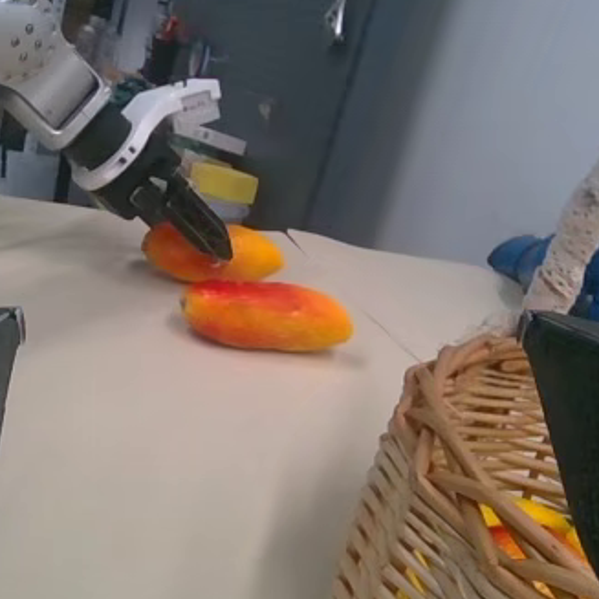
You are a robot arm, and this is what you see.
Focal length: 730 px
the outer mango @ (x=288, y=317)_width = 0.04 meters
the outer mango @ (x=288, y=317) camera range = 0.45 meters
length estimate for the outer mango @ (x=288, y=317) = 0.11 meters
